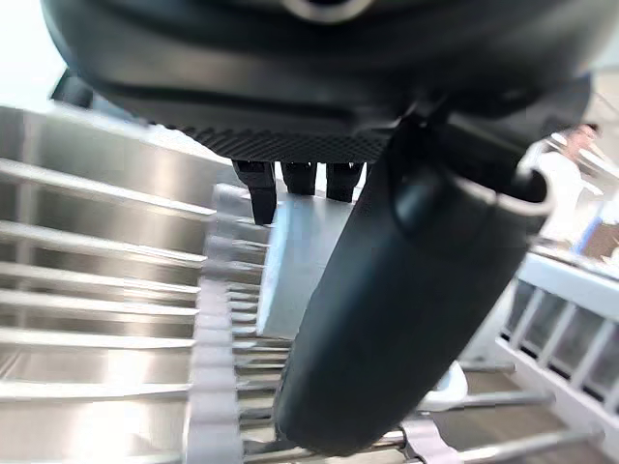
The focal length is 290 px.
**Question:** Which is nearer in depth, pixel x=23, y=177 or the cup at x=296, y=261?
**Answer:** the cup at x=296, y=261

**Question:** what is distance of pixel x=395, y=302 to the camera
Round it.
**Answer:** about 5 centimeters

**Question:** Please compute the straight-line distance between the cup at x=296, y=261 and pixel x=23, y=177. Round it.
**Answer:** about 23 centimeters

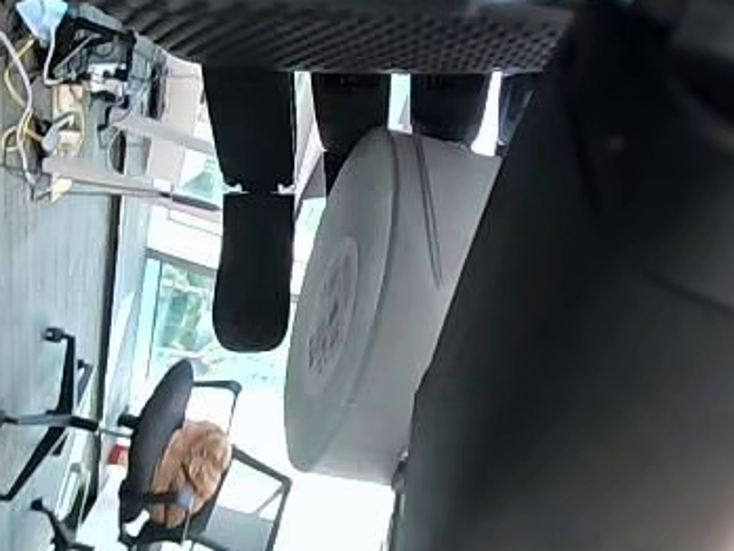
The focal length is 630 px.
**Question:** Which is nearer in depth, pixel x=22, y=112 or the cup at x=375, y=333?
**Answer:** the cup at x=375, y=333

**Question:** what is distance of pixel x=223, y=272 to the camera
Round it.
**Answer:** about 14 centimeters

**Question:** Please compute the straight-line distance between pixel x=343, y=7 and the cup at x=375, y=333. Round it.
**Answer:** about 5 centimeters

